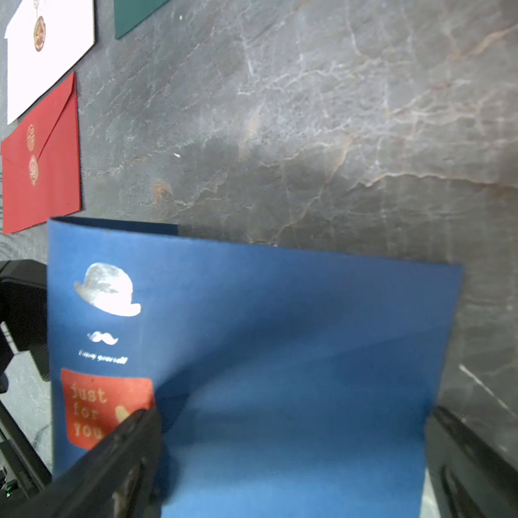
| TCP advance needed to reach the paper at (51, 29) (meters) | 0.261 |
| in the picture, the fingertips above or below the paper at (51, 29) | below |
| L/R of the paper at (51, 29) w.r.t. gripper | left |
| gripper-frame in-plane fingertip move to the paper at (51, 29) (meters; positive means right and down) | [-0.225, -0.144] |
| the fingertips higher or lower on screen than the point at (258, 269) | lower |
